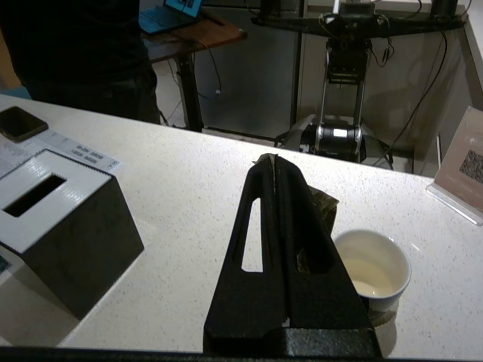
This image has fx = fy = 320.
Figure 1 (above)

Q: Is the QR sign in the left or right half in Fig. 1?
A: Right.
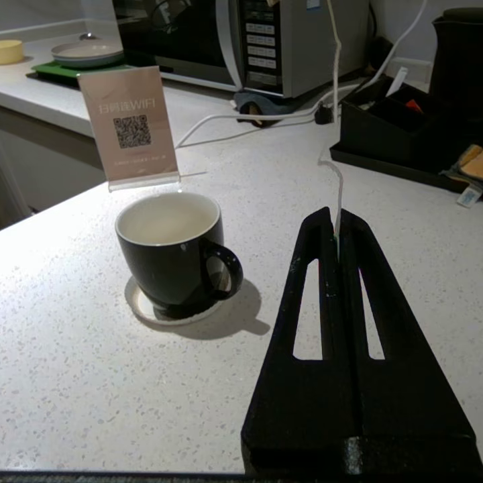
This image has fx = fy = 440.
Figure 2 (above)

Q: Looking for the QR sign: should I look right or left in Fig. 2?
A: Left.
